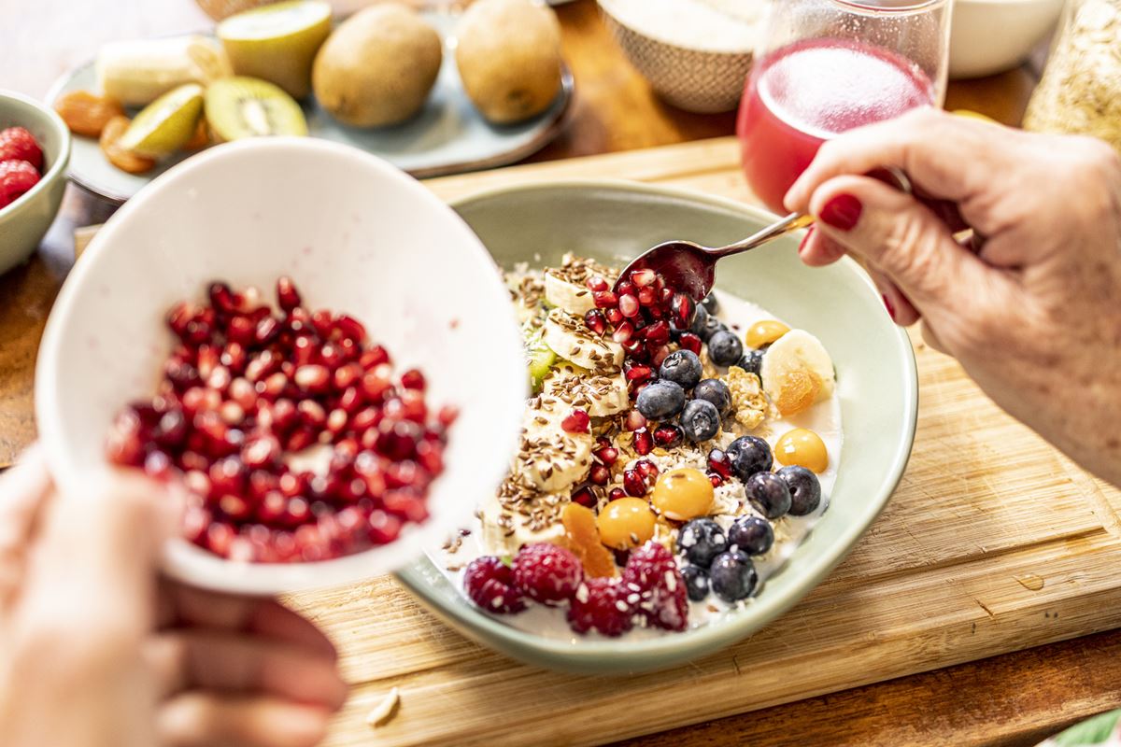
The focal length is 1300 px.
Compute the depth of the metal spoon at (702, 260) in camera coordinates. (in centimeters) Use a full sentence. The camera is separated from the metal spoon at (702, 260) by 45.1 centimeters.
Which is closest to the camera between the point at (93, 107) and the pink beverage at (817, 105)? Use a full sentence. Between the point at (93, 107) and the pink beverage at (817, 105), the one that comes first in depth is the pink beverage at (817, 105).
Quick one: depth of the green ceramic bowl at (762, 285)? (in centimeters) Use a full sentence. In camera coordinates, the green ceramic bowl at (762, 285) has a depth of 48.0 centimeters.
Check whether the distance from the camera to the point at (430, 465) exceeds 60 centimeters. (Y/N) N
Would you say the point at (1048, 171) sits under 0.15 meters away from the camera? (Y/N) N
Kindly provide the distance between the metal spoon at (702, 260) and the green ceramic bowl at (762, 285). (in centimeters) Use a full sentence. The real-world distance between the metal spoon at (702, 260) and the green ceramic bowl at (762, 285) is approximately 3.9 centimeters.
